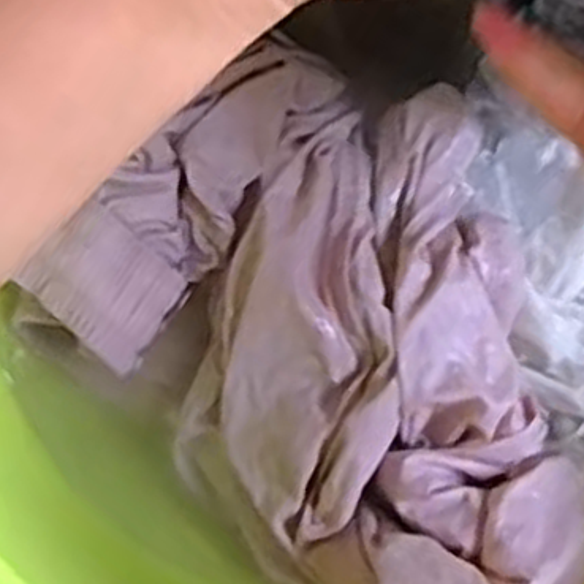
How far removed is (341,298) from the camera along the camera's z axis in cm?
46.8

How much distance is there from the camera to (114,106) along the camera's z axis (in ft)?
0.823

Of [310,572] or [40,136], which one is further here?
[310,572]

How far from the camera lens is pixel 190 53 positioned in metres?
0.249

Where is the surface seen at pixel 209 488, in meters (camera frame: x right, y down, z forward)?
(-0.036, 0.083, 0.494)

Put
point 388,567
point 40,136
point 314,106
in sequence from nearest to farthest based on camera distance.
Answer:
point 40,136 < point 388,567 < point 314,106

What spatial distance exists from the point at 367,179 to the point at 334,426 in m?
0.111

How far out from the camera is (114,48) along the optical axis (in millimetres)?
239

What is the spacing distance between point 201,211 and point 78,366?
3.52 inches

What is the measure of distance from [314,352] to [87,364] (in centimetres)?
10.6

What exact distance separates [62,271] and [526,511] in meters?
0.209

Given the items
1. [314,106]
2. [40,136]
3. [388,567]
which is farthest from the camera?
[314,106]

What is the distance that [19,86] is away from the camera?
23.7cm

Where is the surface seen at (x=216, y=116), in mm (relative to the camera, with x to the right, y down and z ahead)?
(-32, -75, 473)

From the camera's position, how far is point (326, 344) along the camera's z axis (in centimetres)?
46.4

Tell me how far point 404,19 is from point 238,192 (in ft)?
0.357

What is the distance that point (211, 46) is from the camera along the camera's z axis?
251mm

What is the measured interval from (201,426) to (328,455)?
59 millimetres

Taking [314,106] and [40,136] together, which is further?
[314,106]

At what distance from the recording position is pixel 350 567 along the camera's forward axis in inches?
18.54

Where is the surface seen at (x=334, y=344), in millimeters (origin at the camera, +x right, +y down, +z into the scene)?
(17, 21, 465)

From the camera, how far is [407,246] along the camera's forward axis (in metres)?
0.482

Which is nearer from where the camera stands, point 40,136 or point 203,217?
point 40,136
